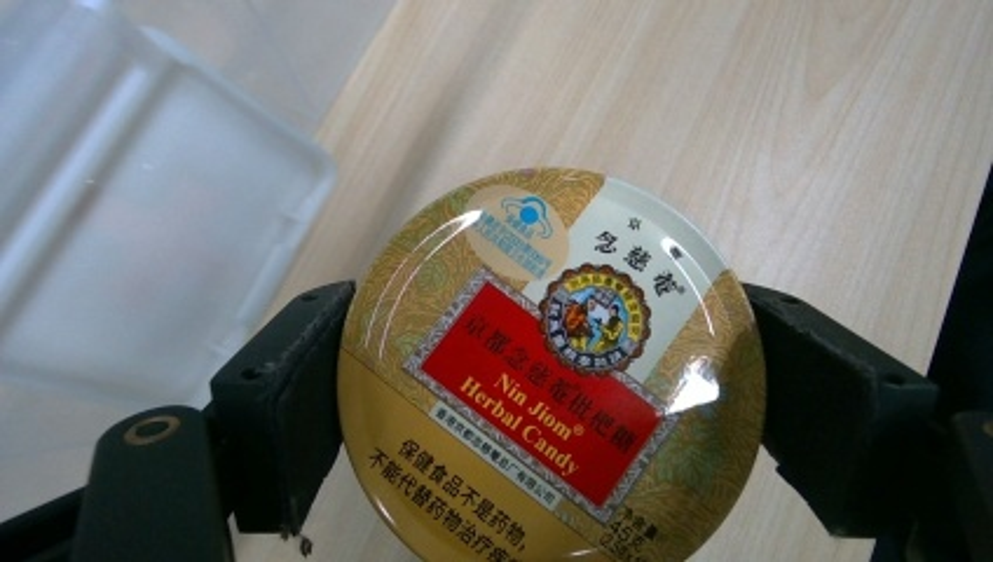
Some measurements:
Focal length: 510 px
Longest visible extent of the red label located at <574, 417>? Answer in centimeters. 3.4 cm
